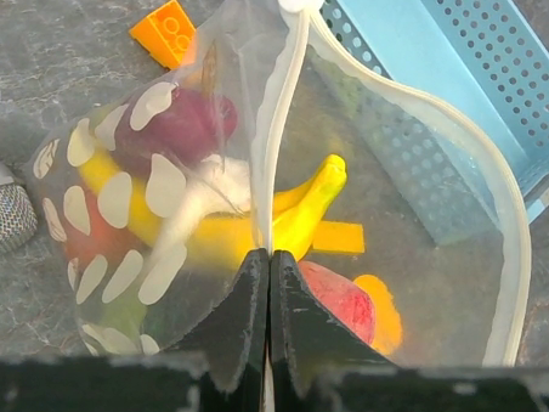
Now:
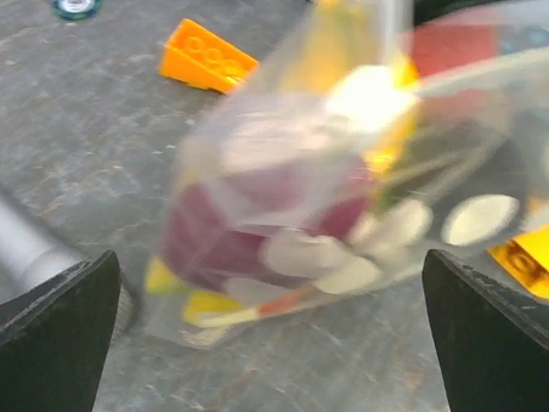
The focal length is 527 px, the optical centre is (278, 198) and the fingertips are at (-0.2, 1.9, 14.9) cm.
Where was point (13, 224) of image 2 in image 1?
out of view
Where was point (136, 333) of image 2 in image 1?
[15, 259]
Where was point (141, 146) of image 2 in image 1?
[85, 92]
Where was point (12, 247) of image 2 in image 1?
out of view
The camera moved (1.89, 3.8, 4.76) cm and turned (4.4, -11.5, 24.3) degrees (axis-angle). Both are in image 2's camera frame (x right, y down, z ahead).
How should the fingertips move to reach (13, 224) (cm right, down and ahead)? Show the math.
In image 1: out of view, so can't triangulate
Estimated depth ≈ 31.2 cm
Right of the camera = (x - centre x) * depth / focal length = (13 - 278) * 31.2 / 527 = -15.7 cm
Down from the camera = (y - centre y) * depth / focal length = (224 - 198) * 31.2 / 527 = 1.5 cm
From the fingertips = (right, down, depth) - fingertips = (-15.7, 1.5, 31.2) - (-0.2, 1.9, 14.9) = (-15.5, -0.4, 16.3) cm
If I closed now, would that point be between the fingertips? no
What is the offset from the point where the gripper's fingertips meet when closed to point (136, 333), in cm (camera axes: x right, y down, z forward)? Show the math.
In image 1: (15, 259)
Lens distortion: small
Corrected for the turn = (15, 259) rotated by (-4.4, 11.5, -24.3) degrees = (183, 371)
Shift in x = 183 - 136 = 47 px
Pixels from centre = 183 - 278 = -95 px
Depth = (focal length * move right - pixels from centre * move ahead) / shift = (527 * 1.89 - (-95) * 4.76) / 47 = (996.03 - (-452.2)) / 47 = 1448.23 / 47 = 30.8 cm
Right of the camera = (x - centre x) * depth / focal length = (136 - 278) * 30.8 / 527 = -8.3 cm
Down from the camera = (y - centre y) * depth / focal length = (333 - 198) * 30.8 / 527 = 7.9 cm
From the fingertips = (right, down, depth) - fingertips = (-8.3, 7.9, 30.8) - (-0.2, 1.9, 14.9) = (-8.1, 6.0, 15.9) cm
If I closed now, would that point be between the fingertips? no
